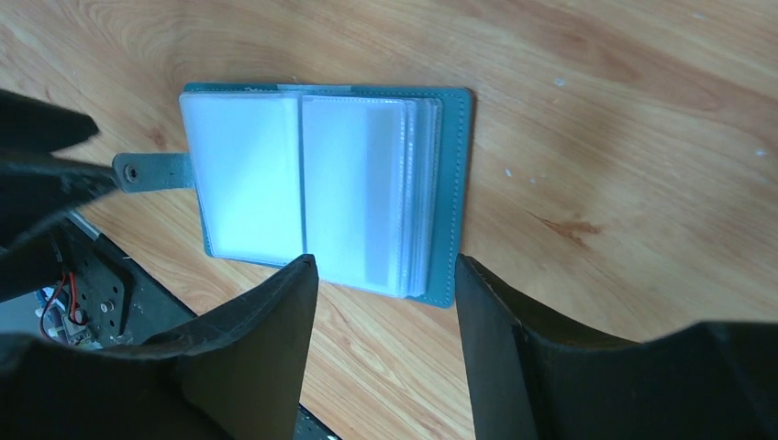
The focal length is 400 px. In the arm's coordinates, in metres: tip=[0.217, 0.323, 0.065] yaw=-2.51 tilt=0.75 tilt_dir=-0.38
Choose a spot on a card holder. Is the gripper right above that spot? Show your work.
Card holder: at (358, 210)
Where the gripper would land: (412, 235)
Offset right in the image ≈ -0.027 m
Offset up in the image ≈ 0.010 m
Image right, in the arm's axes = (cos(yaw), sin(yaw)) = (cos(-2.51), sin(-2.51)) = (-0.807, -0.590)
Image up, in the arm's axes = (-sin(yaw), cos(yaw)) = (0.590, -0.807)
Move = offset right × image right + offset up × image up = -0.027 × (-0.807, -0.590) + 0.010 × (0.590, -0.807) = (0.028, 0.008) m
Target = tip + move = (0.217, 0.323) + (0.028, 0.008) = (0.245, 0.331) m
Distance to move = √(0.028² + 0.008²) = 0.029 m
Lined up (within 0.02 m)? 0.029 ≥ 0.02, so no
